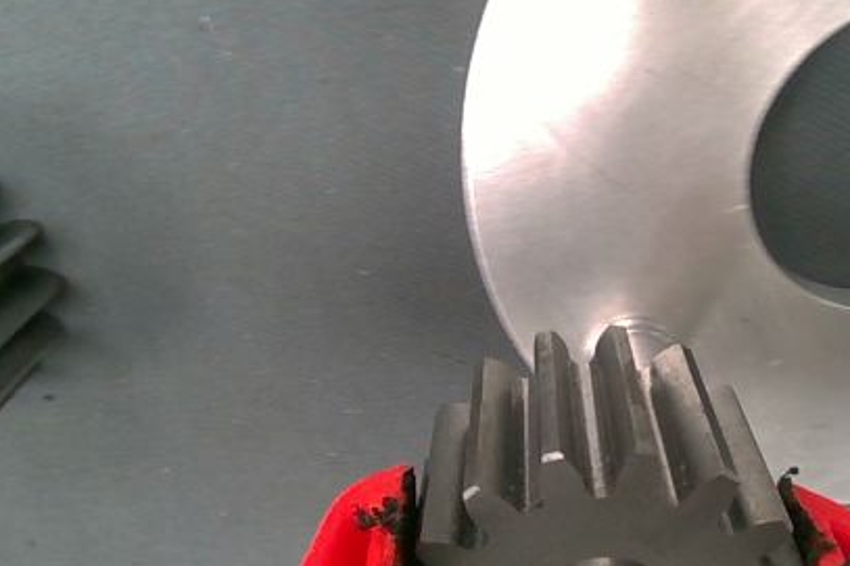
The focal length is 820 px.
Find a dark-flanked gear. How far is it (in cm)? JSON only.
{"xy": [608, 550], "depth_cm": 8.0}
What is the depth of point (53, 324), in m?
0.15
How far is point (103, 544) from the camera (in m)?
0.17
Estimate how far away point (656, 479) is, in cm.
7.7
